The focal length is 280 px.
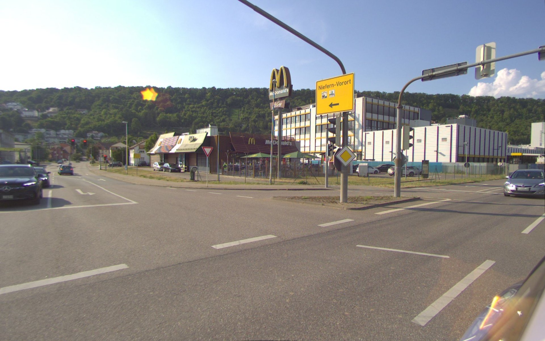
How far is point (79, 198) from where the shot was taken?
44.9 feet

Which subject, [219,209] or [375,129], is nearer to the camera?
[219,209]

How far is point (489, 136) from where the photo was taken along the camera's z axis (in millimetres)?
61443

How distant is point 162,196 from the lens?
14708 millimetres

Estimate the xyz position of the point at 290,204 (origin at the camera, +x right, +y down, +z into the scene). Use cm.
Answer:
(86, 144, 1134)

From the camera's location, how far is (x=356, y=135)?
73.6 m

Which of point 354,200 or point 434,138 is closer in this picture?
point 354,200

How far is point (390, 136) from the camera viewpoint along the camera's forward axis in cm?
6547

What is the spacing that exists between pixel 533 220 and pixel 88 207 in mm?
14533

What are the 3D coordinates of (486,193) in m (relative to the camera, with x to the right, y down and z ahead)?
(12.64, 1.45, 16.36)

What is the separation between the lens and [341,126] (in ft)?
256

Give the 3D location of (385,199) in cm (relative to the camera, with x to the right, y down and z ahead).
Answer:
(505, 134, 1216)

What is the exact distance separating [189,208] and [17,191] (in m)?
6.63

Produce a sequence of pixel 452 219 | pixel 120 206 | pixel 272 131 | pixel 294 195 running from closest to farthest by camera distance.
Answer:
pixel 452 219
pixel 120 206
pixel 294 195
pixel 272 131

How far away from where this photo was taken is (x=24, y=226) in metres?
7.09

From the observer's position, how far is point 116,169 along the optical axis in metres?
58.3

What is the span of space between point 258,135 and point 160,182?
20583mm

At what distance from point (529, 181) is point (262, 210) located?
14295 mm

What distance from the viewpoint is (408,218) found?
8271mm

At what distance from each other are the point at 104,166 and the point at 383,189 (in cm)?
6052

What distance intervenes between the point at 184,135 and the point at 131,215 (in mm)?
40001

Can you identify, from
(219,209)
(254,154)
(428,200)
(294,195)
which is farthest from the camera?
(254,154)

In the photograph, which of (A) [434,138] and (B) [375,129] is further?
(B) [375,129]
